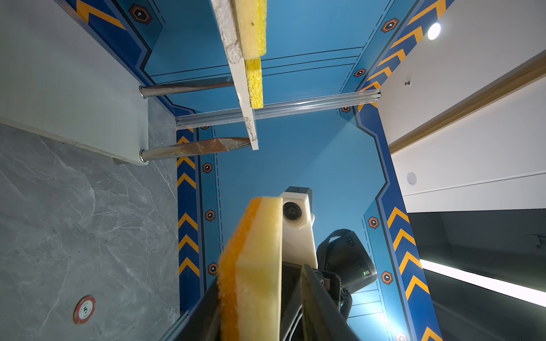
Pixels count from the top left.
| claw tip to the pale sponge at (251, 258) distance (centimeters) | 3.1 |
